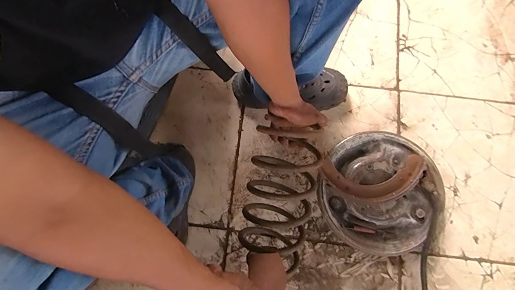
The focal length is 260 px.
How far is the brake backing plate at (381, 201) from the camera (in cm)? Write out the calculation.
Edges: (316, 193), (444, 193)
True size ~ 30.1 cm
Size in the image = 444 - 316 = 128 px
Depth = focal length * true size / size in the image = 260 * 30.1 / 128 = 61.1 cm
